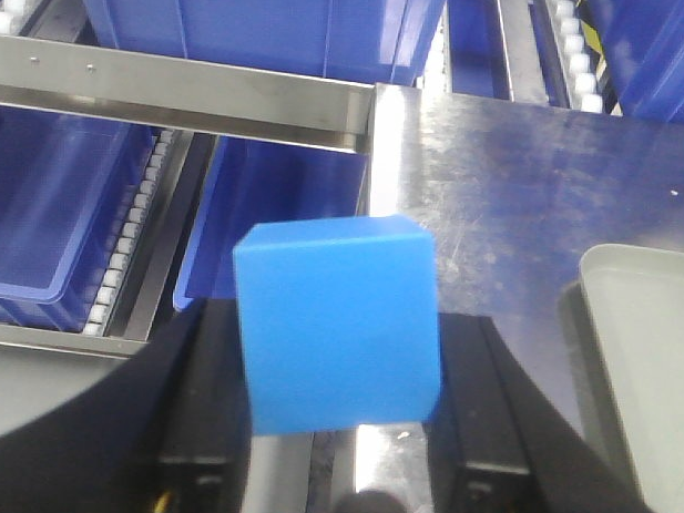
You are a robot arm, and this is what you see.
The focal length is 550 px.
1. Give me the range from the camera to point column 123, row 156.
101.5 centimetres
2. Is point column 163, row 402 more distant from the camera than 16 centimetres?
No
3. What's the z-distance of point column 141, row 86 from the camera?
55.3 centimetres
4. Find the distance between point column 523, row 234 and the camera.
41.2 centimetres
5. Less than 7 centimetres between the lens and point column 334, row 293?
No
